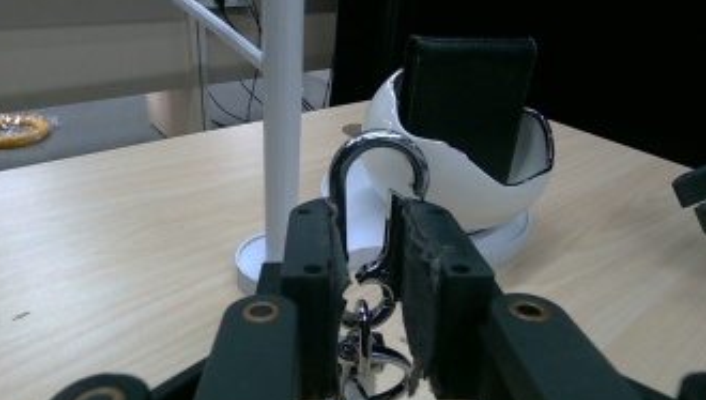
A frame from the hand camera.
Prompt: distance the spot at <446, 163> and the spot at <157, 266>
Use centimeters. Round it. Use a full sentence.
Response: From the spot at <446, 163> to the spot at <157, 266> it is 20 centimetres.

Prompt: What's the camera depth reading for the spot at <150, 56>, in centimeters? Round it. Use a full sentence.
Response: As far as I can tell, the spot at <150, 56> is 159 centimetres from the camera.

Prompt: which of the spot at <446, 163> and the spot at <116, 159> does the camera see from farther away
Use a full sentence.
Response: Comparing how far the spot at <446, 163> and the spot at <116, 159> are from the camera, the farther is the spot at <116, 159>.

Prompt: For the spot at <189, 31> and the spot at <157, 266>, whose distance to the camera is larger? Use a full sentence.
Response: For the spot at <189, 31> versus the spot at <157, 266>, the deeper object is the spot at <189, 31>.

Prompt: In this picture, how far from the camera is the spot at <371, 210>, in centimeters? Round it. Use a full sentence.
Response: The spot at <371, 210> sits 36 centimetres from the camera.

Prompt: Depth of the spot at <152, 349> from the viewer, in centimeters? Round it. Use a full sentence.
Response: The distance from the camera to the spot at <152, 349> is 24 centimetres.

